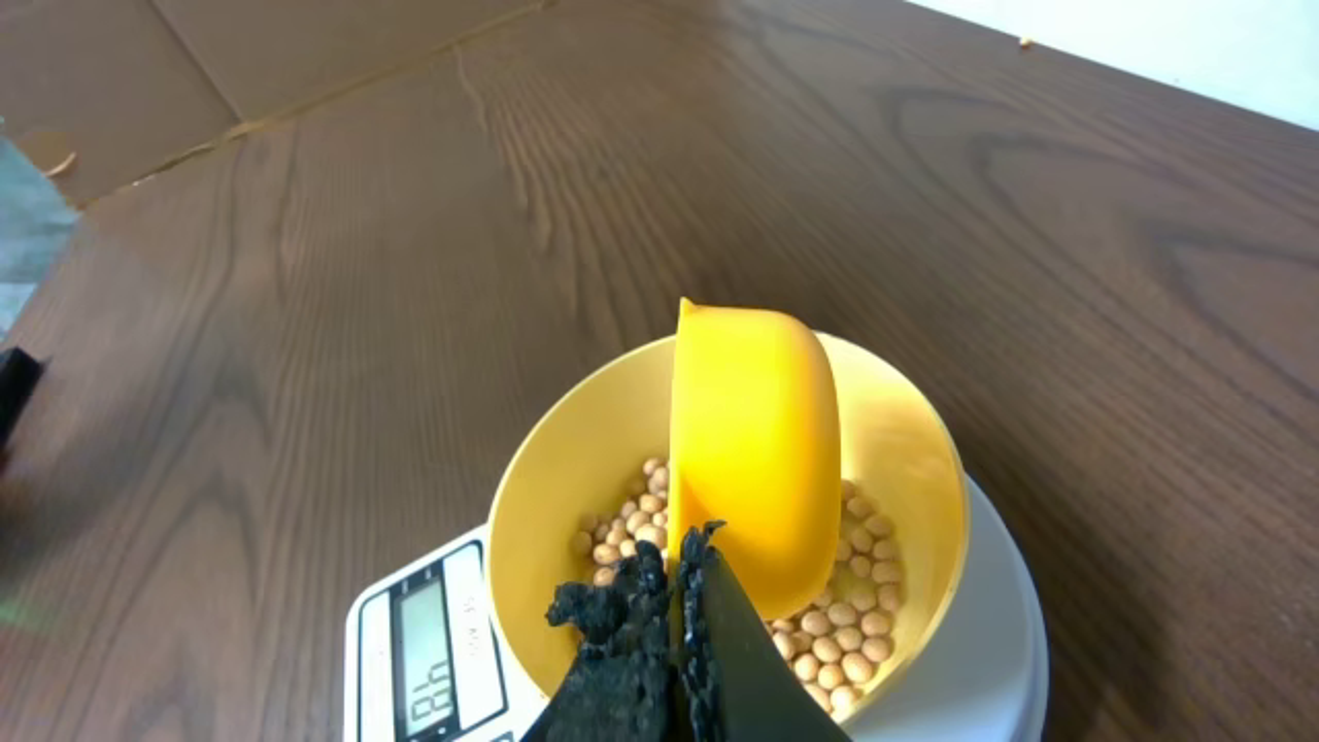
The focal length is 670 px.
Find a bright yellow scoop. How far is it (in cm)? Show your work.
Position in the image: (753, 425)
Endpoints: (670, 457), (839, 460)
Size in the image = sqrt((839 - 670)**2 + (460 - 457)**2) = 169 px
Actual size ~ 3.1 cm
Distance from the camera = focal length * actual size / size in the image = 670 * 3.1 / 169 = 12.3 cm
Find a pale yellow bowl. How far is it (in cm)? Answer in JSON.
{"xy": [602, 431], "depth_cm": 21.1}
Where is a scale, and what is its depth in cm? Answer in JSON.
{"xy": [437, 683], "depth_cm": 22.3}
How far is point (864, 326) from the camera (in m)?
0.304
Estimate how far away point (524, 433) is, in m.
0.318
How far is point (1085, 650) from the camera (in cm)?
19.4
